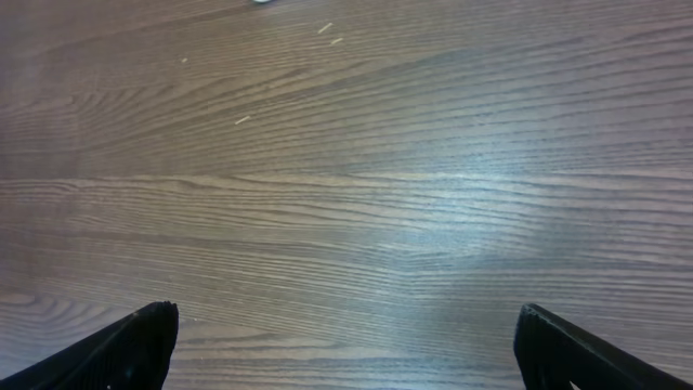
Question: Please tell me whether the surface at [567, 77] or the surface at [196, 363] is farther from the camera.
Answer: the surface at [196, 363]

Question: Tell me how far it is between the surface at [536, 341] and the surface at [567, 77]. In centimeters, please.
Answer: ~30.0 cm

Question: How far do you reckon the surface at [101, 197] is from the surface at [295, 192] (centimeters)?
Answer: ~28.5 cm

